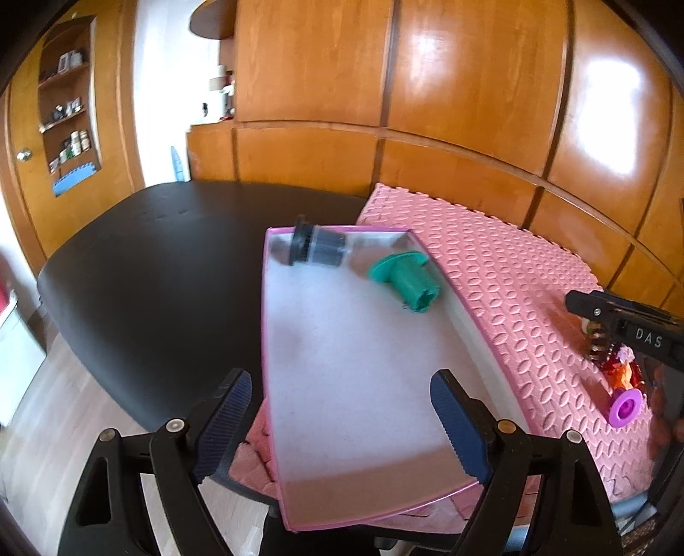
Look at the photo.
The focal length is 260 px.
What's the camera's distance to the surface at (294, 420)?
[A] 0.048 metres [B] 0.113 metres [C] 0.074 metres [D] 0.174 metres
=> D
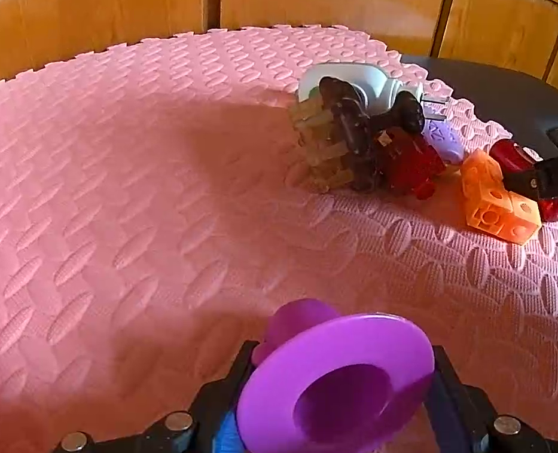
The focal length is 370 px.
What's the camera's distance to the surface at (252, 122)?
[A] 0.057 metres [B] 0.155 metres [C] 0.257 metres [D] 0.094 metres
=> C
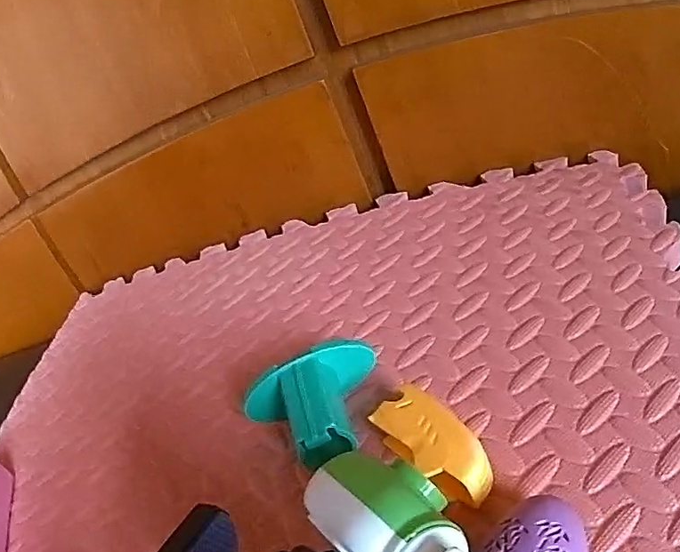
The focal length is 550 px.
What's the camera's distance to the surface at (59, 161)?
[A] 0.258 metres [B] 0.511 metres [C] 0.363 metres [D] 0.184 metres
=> B
